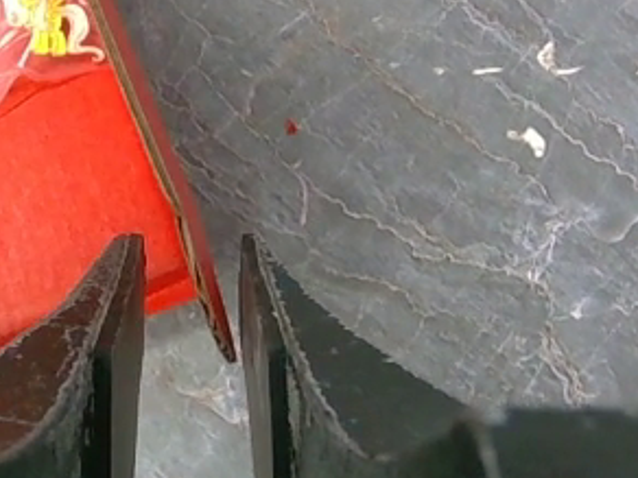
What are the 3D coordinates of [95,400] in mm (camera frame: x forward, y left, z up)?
(83, 22, -16)

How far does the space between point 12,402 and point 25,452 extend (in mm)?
25

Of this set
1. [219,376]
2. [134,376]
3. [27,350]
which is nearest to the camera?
[27,350]

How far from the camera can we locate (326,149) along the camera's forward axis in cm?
23.5

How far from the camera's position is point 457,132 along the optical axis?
24.0cm

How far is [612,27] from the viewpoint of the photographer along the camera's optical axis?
9.77 inches

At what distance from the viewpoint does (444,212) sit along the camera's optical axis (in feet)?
0.78

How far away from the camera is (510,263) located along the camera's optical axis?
23.6 centimetres

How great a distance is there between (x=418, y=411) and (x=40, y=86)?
0.18 meters

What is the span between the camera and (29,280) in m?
0.22

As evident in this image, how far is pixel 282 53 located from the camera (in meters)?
0.24

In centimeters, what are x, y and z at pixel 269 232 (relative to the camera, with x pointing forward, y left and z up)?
(23.1, 1.3, 0.2)

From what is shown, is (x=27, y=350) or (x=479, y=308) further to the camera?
(x=479, y=308)

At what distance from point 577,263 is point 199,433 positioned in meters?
0.11

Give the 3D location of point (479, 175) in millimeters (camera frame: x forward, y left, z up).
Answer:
(239, -43, 18)

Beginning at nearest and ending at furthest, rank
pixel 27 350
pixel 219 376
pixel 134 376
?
1. pixel 27 350
2. pixel 134 376
3. pixel 219 376

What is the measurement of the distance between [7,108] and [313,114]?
8.5 cm

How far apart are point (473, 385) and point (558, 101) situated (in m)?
0.08

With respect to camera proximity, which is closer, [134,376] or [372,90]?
[134,376]

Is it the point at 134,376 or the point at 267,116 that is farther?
the point at 267,116

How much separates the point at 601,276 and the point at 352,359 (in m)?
0.16

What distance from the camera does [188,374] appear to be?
22.4cm

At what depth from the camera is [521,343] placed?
234mm
